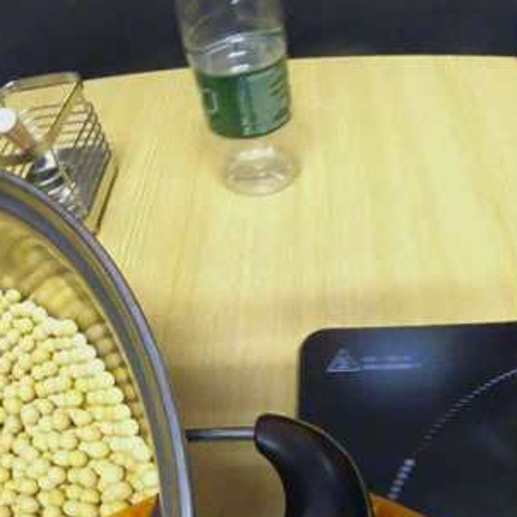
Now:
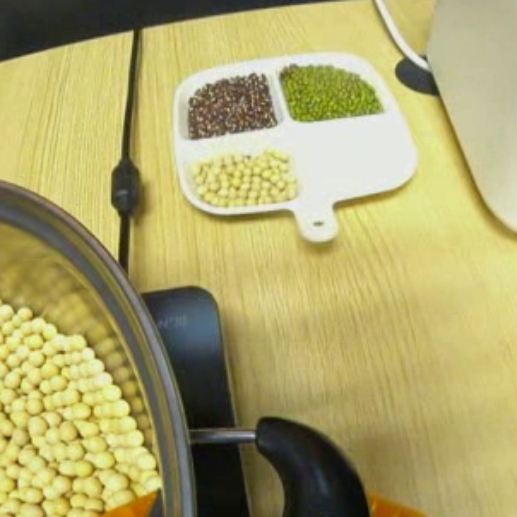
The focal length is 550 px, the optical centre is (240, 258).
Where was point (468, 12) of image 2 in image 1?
out of view
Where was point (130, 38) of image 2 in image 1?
out of view
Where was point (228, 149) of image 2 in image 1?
out of view
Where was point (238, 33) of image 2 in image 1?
out of view
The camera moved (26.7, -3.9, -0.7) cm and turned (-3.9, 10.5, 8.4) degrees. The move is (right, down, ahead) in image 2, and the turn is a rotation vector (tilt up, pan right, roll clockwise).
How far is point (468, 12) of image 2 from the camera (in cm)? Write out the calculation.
Same point in image 1: out of view, so can't triangulate
Depth: about 30.9 cm
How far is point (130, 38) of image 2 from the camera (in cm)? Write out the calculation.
Same point in image 1: out of view, so can't triangulate
Depth: about 50.1 cm
